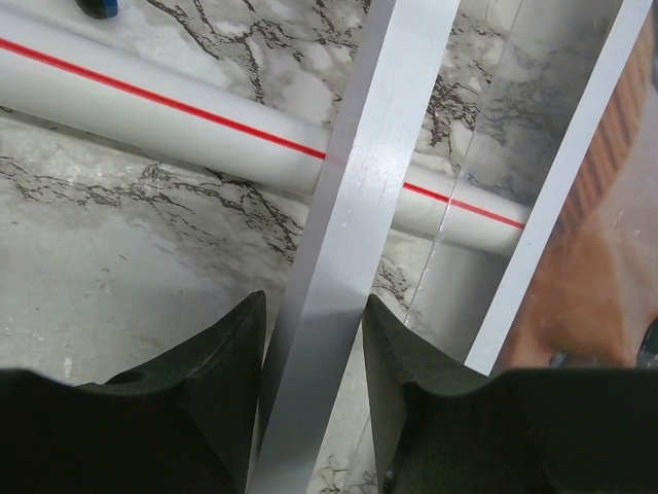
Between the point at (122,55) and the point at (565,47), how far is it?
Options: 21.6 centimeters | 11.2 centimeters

21.6 centimeters

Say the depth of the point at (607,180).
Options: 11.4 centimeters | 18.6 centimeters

18.6 centimeters

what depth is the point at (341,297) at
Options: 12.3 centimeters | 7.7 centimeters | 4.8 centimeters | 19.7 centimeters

12.3 centimeters

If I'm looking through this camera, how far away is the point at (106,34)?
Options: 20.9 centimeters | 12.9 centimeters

12.9 centimeters

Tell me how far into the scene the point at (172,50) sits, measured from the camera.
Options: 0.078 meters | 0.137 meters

0.137 meters

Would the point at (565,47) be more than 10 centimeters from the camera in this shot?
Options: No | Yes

Yes

